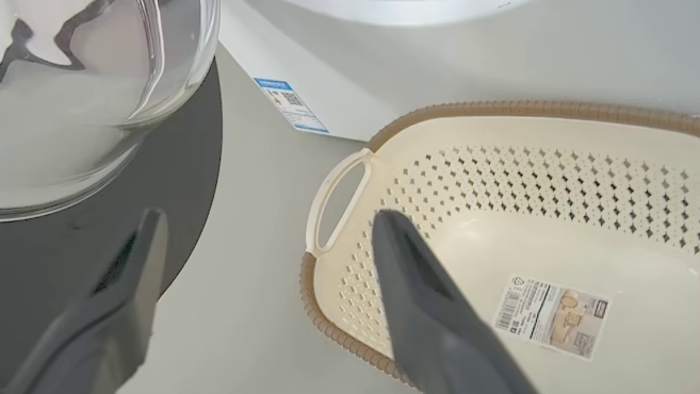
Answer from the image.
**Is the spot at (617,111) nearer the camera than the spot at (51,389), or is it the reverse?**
When the spot at (617,111) and the spot at (51,389) are compared by distance to the camera, the closer is the spot at (51,389).

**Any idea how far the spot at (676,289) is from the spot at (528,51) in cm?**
The Euclidean distance from the spot at (676,289) to the spot at (528,51) measures 23.1 centimeters.

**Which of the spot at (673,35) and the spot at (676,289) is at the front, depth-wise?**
Of the spot at (673,35) and the spot at (676,289), the lower depth value goes to the spot at (673,35).

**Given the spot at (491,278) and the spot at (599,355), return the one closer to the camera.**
Between the spot at (491,278) and the spot at (599,355), the one more in the foreground is the spot at (599,355).

